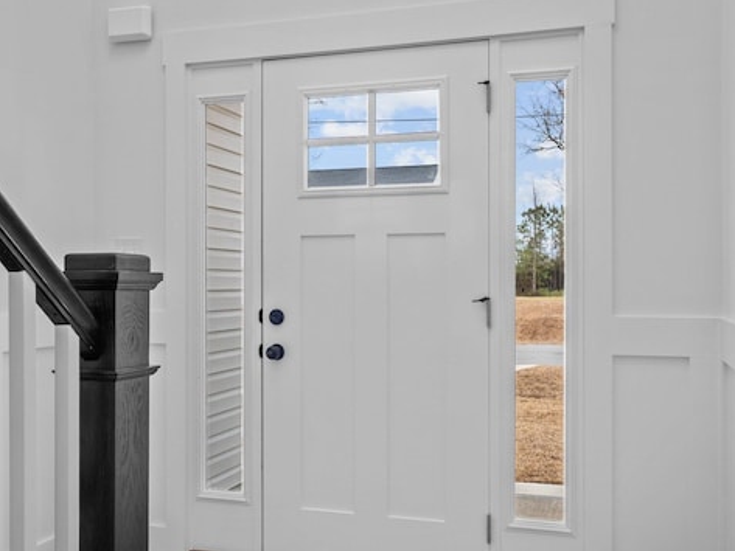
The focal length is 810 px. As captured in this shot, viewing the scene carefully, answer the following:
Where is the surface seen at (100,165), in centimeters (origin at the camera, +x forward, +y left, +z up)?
(339, 111, 46)

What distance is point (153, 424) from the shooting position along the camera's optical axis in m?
3.32

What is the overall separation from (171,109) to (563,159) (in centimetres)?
156

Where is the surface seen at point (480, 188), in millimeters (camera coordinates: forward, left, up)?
(2928, -408, 313)

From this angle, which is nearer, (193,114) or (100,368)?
(100,368)

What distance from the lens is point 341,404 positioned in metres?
3.07

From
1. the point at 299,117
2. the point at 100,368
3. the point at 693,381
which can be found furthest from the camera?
the point at 299,117

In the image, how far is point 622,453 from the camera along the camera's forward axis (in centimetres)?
273

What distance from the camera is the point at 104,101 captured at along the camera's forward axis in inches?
134

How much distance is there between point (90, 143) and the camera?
11.1ft

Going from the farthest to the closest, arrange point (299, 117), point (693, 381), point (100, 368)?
point (299, 117)
point (693, 381)
point (100, 368)

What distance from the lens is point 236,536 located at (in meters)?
3.18

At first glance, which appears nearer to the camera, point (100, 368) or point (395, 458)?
point (100, 368)

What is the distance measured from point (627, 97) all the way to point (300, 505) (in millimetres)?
1910

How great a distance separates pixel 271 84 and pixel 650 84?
1.41 m

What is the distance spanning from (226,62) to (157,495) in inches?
69.8

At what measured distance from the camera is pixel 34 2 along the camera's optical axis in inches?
123

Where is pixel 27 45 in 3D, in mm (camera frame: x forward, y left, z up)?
(3091, 1283, 866)

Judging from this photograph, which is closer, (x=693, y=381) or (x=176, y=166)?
(x=693, y=381)

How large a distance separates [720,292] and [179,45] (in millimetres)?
2236

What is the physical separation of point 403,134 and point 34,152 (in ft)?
4.62

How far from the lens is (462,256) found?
2941mm

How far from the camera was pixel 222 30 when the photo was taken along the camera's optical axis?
127 inches
